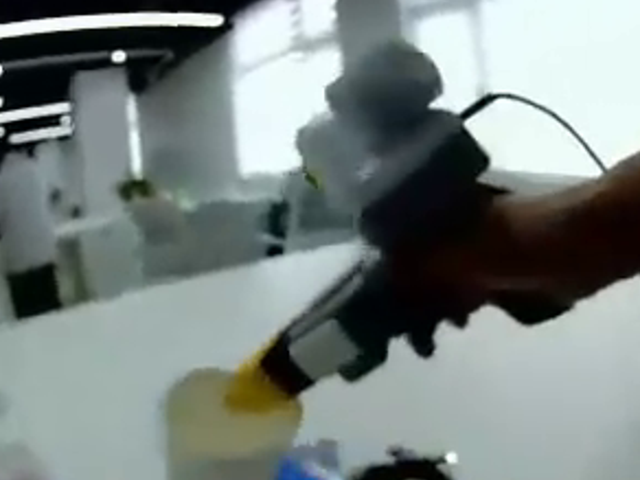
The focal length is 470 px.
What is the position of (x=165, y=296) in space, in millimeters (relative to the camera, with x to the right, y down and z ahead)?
(-371, 131, 1072)

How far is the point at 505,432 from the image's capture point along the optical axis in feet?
1.48

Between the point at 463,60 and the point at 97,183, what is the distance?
448.1 cm

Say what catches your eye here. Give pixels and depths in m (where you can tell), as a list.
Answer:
- tan paper cup [213, 459]: 0.208 m
- clear water bottle [3, 459]

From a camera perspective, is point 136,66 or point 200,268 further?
point 136,66

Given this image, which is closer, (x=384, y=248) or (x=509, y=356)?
(x=384, y=248)

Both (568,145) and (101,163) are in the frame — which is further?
(101,163)

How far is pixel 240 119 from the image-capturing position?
15.977 feet

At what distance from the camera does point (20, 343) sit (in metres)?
0.81

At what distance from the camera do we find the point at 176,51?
18.711 feet

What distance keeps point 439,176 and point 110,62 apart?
634.3 cm

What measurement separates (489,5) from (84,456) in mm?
2994

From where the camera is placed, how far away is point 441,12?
2788mm

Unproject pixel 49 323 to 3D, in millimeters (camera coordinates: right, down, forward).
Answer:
(-624, 175, 933)

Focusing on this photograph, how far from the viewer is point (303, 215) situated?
2587 mm

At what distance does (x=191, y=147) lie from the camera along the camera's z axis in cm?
564.5

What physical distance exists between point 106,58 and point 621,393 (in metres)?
5.98

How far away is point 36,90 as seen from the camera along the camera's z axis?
530.1 cm
